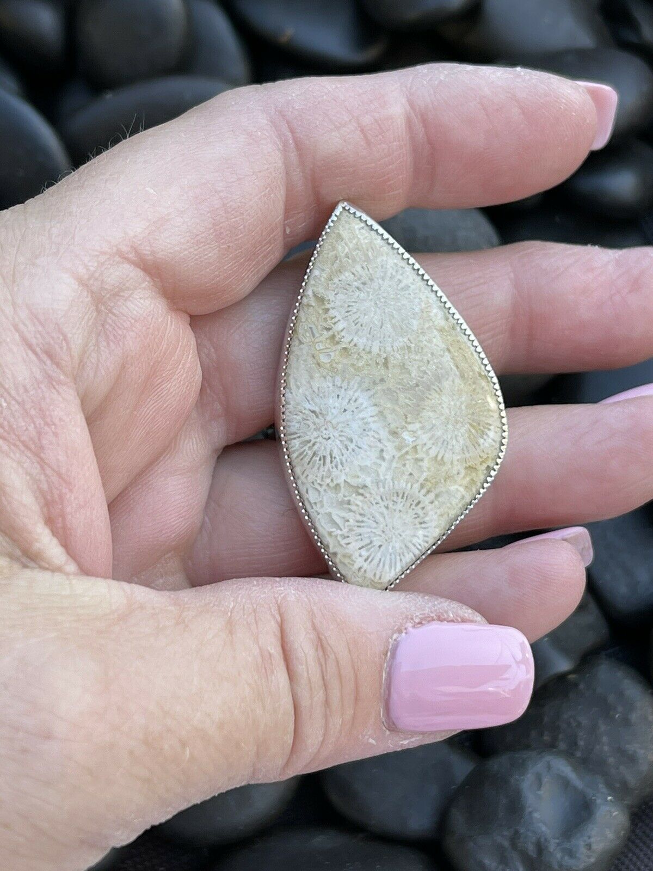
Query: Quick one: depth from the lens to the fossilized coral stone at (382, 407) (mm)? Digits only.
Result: 158
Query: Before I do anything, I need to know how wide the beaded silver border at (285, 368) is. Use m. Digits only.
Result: 0.026
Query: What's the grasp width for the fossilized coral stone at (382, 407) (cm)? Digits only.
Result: 2.6
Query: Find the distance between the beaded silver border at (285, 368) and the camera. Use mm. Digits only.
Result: 162
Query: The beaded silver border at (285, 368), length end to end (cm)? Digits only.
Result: 4.4
